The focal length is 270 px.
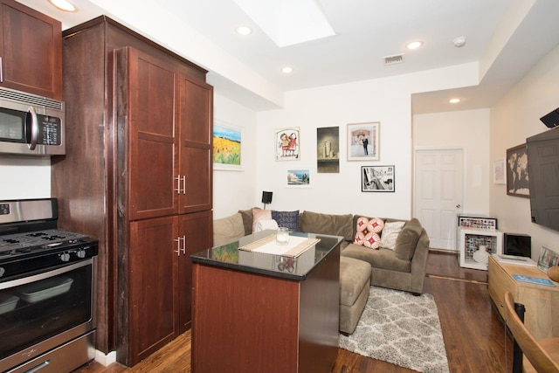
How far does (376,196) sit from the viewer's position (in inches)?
167

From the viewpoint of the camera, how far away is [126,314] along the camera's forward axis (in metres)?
2.03

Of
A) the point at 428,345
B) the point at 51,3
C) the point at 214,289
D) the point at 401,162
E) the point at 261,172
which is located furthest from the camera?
the point at 261,172

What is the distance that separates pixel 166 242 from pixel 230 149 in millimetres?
2196

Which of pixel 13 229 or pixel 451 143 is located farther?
pixel 451 143

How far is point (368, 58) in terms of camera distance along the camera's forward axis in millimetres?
3447

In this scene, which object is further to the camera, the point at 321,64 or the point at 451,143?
the point at 451,143

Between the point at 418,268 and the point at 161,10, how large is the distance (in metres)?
3.82

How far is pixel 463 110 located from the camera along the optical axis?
505cm

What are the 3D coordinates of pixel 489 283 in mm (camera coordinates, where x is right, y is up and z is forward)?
(2497, -1153, 3268)

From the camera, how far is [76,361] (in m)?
1.97

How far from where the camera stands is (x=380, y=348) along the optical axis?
2.31 meters

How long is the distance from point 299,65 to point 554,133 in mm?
2725

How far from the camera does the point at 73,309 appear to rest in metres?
1.94

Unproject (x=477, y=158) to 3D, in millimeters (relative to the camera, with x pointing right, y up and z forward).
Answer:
(3622, 512, 5031)

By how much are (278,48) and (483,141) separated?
4.19m

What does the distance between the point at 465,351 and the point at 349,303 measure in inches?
38.8

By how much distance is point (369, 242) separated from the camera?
3.87 metres

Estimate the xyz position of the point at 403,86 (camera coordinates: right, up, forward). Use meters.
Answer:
(1.81, 1.47, 4.02)

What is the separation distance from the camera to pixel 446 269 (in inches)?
172

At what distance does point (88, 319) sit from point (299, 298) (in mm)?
1727

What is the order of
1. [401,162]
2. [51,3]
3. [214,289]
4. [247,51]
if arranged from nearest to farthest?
[214,289]
[51,3]
[247,51]
[401,162]

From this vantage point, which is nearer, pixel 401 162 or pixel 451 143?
pixel 401 162
